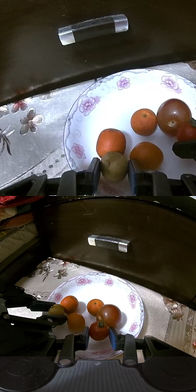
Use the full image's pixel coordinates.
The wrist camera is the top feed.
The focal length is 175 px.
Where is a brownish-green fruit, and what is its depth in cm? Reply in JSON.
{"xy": [114, 167], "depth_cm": 14.2}
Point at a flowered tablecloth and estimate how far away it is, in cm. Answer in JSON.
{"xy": [19, 128], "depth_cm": 23.9}
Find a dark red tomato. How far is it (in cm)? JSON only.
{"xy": [174, 116], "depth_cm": 17.4}
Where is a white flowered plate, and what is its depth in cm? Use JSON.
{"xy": [132, 86], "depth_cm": 24.0}
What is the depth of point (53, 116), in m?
0.244
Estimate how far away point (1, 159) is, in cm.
21.1
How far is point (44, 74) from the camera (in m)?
0.251
